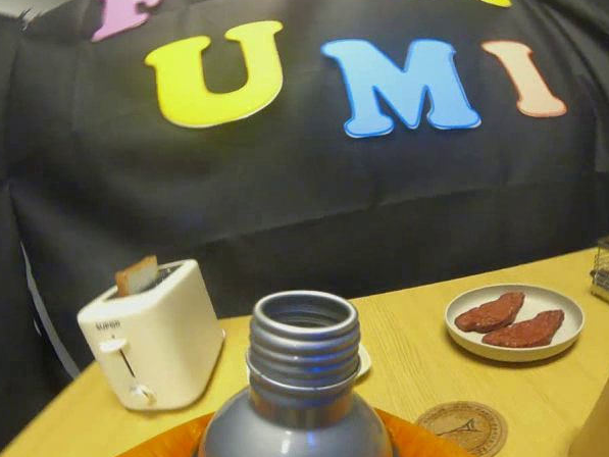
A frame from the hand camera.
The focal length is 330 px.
distance camera the table located at x=542, y=393
A. 5.0 in
B. 9.5 in
B
So how far away from us is the point at x=272, y=405 in this picture?
A. 3.2 in
B. 1.4 in
C. 6.9 in
A
How far off is the table located at x=542, y=393 from the point at x=334, y=394?
A. 12.7 in
B. 7.3 in
A
Check: the point at x=334, y=394 nearer than 1 in to camera?
A. No
B. Yes
A
quick q: the point at x=79, y=242 farther from cam than the point at x=493, y=427?
A. Yes
B. No
A
